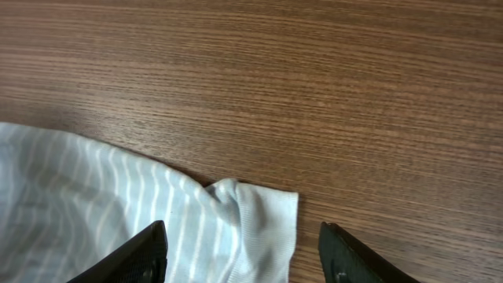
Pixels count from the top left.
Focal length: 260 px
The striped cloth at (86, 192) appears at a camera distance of 163 mm.
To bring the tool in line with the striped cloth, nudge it left.
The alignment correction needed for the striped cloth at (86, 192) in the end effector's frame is 105 mm left and 27 mm down.
